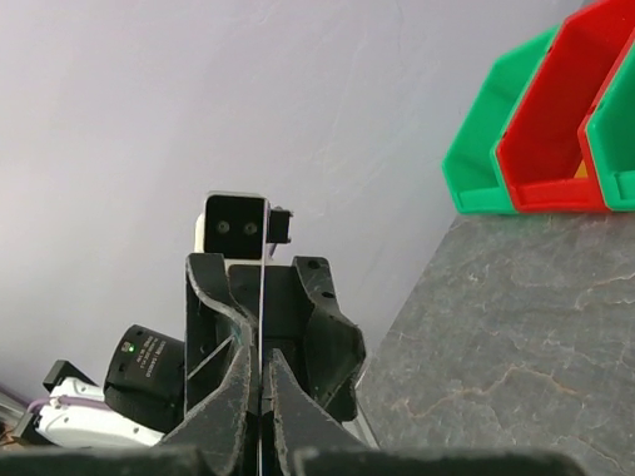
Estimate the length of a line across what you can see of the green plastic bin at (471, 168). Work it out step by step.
Actual size ≈ 18.3 cm
Edge pixels: (474, 212), (510, 51)
Size in the image = √((510 - 474)² + (212 - 51)²) = 165 px
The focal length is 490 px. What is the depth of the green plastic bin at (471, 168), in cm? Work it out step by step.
Distance from the camera = focal length × actual size / size in the image = 490 × 18.3 / 165 = 54.3 cm
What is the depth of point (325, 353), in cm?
22.6
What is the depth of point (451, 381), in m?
0.514
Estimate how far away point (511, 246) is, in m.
0.523
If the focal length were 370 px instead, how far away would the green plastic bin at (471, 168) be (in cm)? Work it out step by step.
Distance from the camera = focal length × actual size / size in the image = 370 × 18.3 / 165 = 41.0 cm
